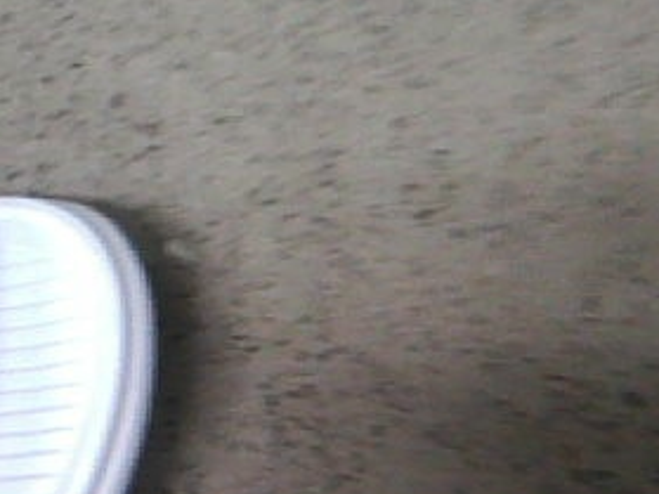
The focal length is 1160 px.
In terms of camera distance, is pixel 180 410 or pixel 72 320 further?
pixel 180 410

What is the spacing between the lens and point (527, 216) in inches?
10.05

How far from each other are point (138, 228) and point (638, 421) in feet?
0.378

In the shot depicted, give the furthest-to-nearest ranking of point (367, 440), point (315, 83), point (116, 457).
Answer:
point (315, 83) > point (367, 440) > point (116, 457)

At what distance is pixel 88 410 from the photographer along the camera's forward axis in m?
0.220

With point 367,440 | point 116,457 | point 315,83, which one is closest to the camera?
point 116,457

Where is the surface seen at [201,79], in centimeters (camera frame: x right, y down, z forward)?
(-3.0, -3.9, 27.0)

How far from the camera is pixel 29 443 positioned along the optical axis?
224mm

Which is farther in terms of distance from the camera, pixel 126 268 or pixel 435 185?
pixel 435 185

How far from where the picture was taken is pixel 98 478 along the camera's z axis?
0.218 m

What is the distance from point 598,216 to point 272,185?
0.072 metres

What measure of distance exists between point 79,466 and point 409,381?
7.1cm

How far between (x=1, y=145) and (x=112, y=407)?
0.270 ft

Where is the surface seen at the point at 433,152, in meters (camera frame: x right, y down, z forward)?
(0.023, -0.021, 0.261)

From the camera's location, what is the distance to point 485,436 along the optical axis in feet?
0.799

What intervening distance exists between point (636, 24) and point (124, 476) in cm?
15.0

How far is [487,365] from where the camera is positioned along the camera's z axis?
0.247m

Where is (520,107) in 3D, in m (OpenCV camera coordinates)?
(0.043, -0.031, 0.262)

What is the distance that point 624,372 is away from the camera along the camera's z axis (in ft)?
0.803

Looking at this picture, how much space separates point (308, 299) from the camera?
254mm

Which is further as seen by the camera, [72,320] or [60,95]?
[60,95]

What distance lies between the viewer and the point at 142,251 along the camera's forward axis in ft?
0.853

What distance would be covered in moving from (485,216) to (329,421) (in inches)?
2.21
